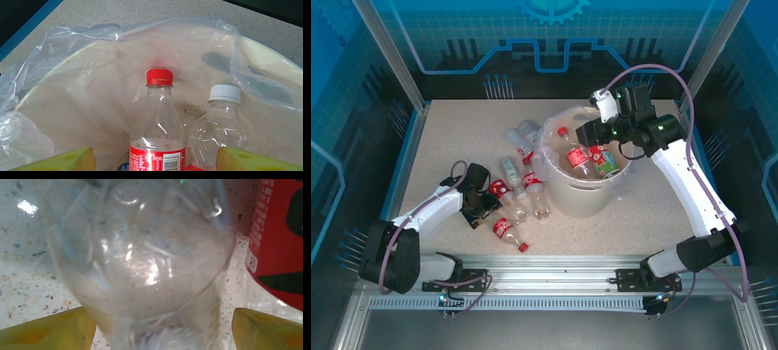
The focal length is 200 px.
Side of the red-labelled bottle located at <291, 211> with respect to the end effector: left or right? Right
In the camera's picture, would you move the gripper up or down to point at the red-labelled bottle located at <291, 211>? Up
